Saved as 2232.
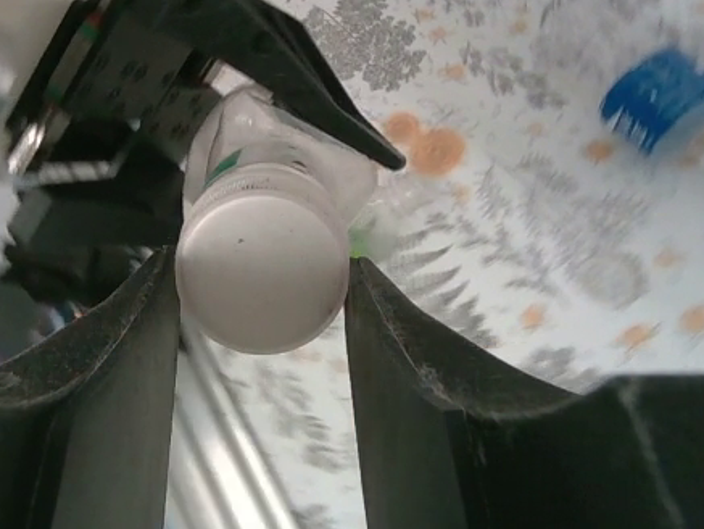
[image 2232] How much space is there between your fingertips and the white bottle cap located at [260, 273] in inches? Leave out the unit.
0.4
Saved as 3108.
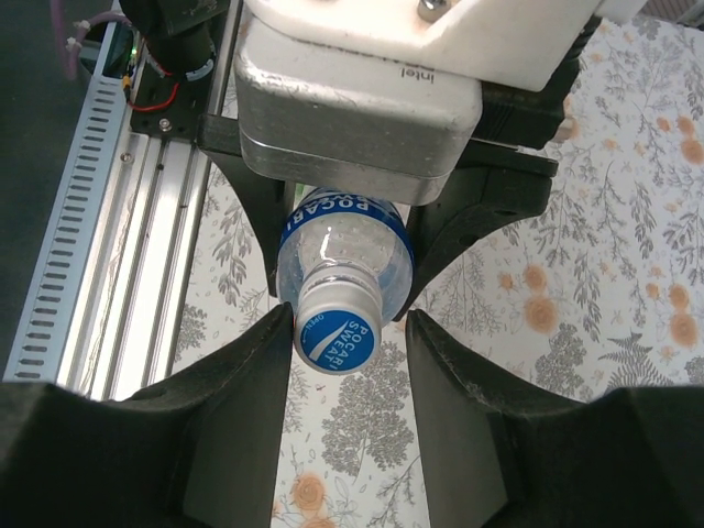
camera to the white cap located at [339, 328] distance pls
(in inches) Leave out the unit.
5.6
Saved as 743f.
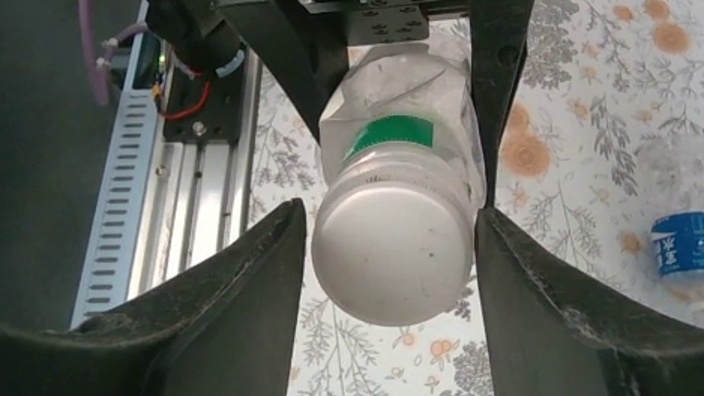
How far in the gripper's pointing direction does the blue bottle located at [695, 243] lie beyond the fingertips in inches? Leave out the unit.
6.1
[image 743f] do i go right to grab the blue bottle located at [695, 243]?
Yes
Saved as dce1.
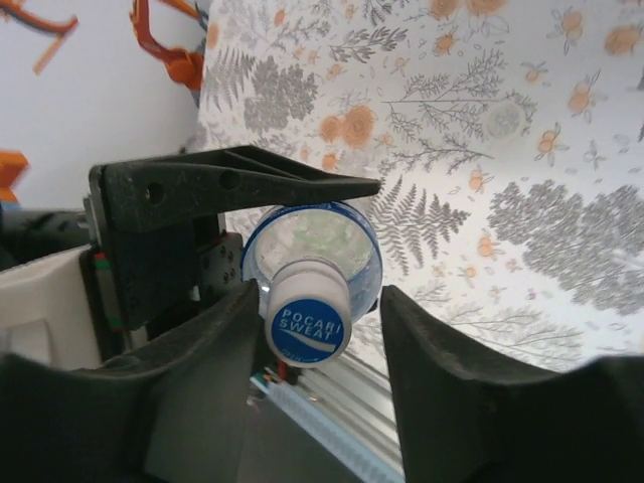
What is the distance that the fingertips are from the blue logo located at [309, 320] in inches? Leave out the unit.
0.8
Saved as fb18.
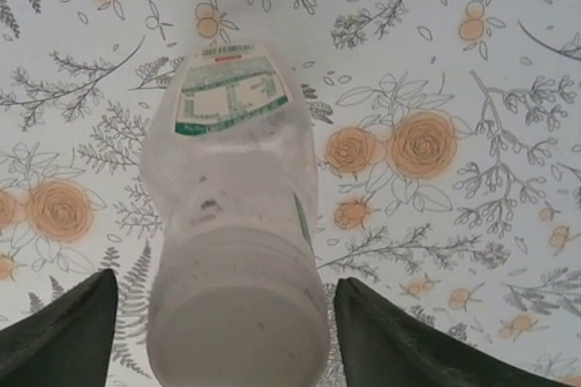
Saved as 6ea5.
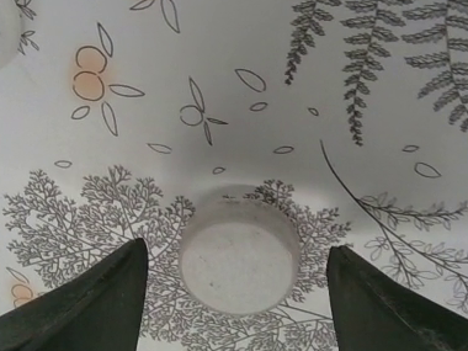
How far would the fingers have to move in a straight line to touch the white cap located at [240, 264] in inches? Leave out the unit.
0.3
